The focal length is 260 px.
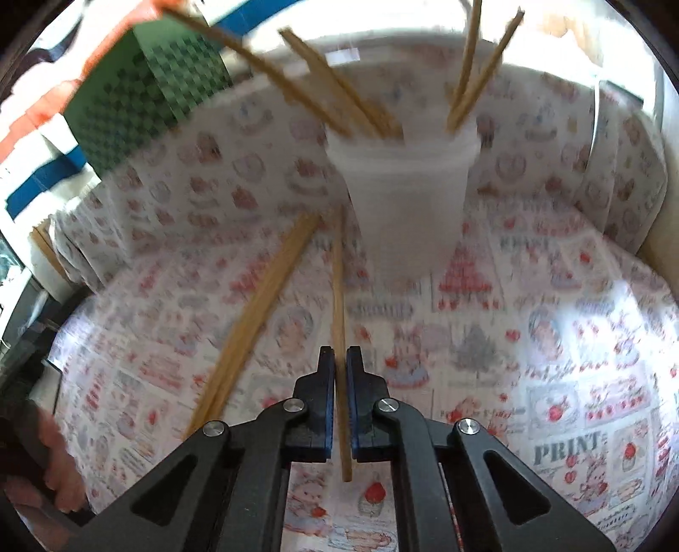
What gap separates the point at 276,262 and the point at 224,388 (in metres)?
0.12

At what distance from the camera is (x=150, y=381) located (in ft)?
0.58

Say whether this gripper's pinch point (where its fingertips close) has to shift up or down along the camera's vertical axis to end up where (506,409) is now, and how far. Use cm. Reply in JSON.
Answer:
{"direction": "down", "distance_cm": 3.3}

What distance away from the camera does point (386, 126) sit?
0.531 ft

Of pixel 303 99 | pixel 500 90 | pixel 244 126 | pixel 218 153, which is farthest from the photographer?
pixel 218 153

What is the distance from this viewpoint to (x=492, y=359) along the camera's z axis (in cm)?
13.4

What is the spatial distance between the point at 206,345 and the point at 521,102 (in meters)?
0.34

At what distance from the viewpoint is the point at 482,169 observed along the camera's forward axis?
0.21m

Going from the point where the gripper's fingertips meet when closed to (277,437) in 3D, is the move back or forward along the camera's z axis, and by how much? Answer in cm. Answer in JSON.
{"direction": "back", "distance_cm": 7.1}

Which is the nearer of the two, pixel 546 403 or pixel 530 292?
pixel 546 403

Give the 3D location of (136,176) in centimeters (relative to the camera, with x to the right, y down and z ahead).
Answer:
(-25.9, -14.0, 23.5)

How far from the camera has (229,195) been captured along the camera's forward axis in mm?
266

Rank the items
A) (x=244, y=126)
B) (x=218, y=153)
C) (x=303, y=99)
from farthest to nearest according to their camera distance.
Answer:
(x=218, y=153) > (x=244, y=126) > (x=303, y=99)

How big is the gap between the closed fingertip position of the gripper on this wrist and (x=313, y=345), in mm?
45

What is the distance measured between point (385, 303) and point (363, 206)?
0.222 ft

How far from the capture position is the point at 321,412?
0.240ft

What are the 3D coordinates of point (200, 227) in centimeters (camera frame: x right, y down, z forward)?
(-18.6, -7.9, 30.8)

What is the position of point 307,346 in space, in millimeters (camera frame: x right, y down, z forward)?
(-22, 40, 171)

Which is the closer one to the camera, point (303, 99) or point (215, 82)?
point (303, 99)

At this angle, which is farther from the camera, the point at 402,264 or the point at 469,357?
the point at 402,264

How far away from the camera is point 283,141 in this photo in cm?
21.2

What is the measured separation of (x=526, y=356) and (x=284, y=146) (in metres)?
0.26

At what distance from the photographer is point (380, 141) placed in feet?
0.37

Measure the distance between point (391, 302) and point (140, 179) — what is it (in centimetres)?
33.0

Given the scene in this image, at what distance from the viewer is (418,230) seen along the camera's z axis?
0.508 ft

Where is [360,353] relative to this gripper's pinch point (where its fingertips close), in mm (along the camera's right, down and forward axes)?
(8, -7, -15)

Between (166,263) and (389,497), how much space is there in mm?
343
